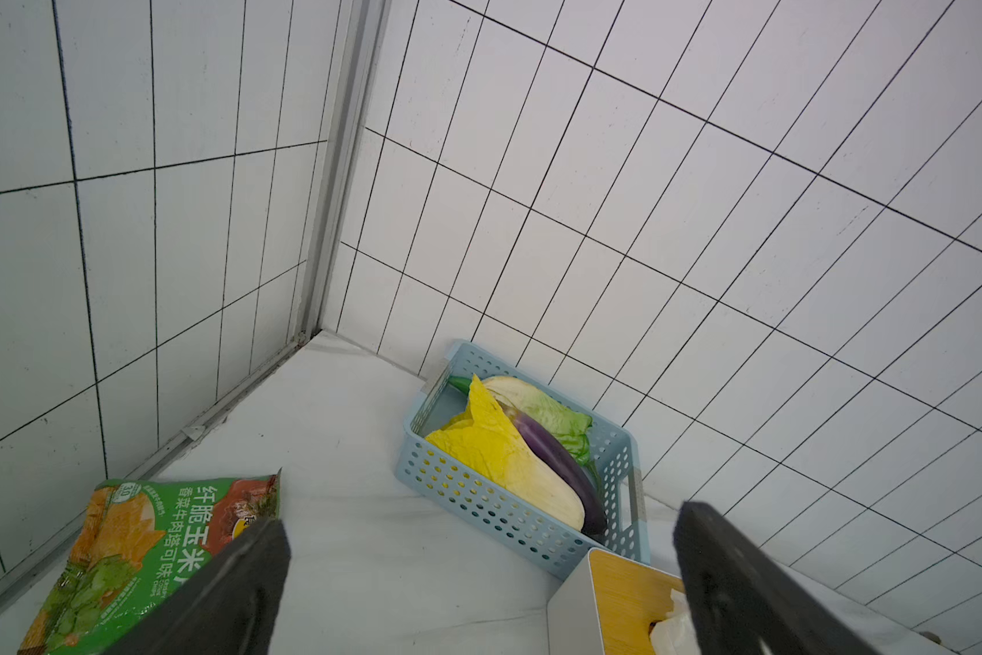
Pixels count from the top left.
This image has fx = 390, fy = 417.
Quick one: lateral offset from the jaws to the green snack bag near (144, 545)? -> 242 millimetres to the left or so.
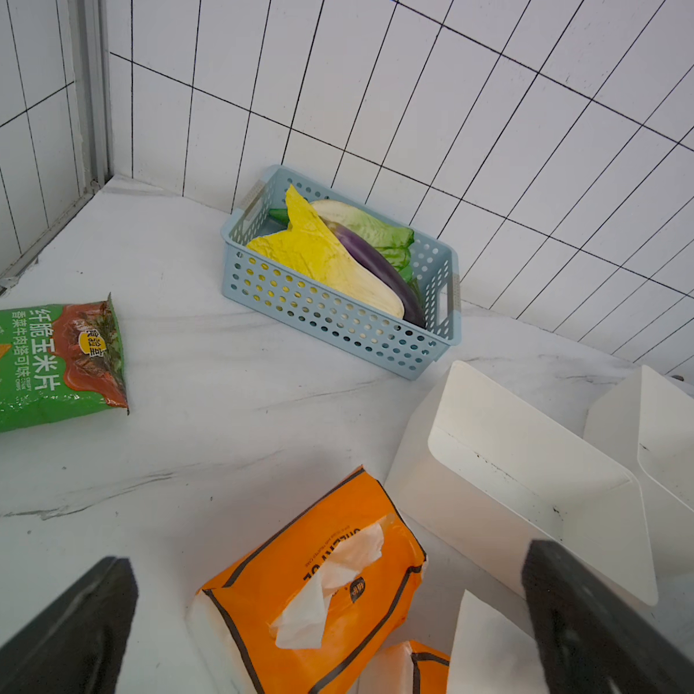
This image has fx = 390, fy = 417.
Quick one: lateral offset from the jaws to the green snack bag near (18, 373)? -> 225 millimetres to the left or so.
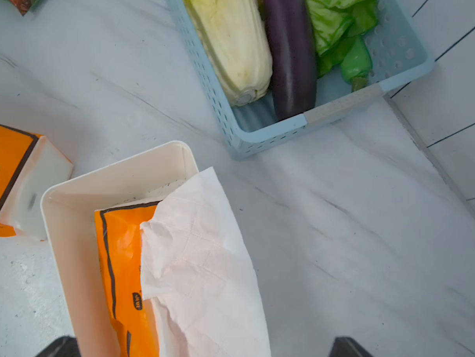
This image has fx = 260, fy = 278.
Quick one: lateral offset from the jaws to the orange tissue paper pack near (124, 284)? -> 67 millimetres to the left or so.
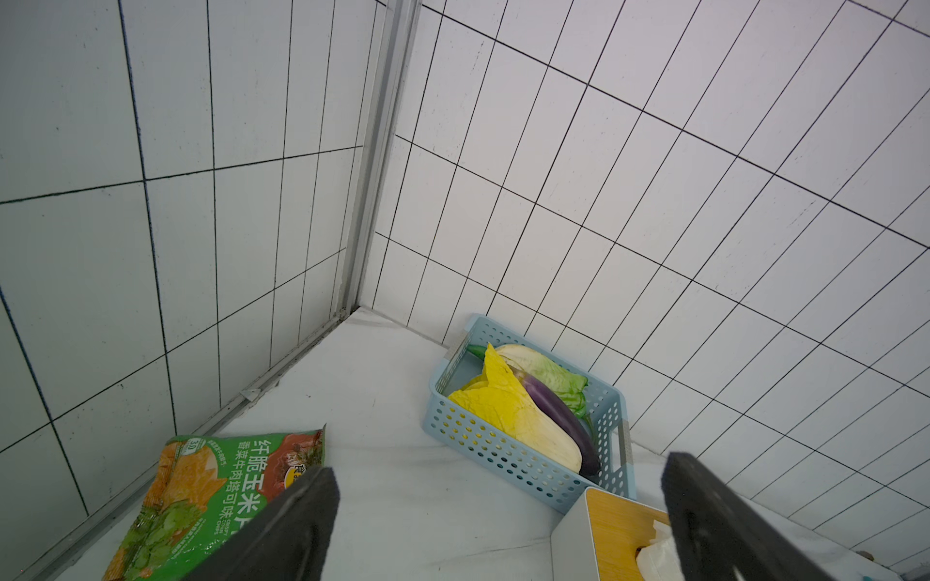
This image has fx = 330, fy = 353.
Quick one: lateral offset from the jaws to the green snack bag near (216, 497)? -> 238 millimetres to the left or so.
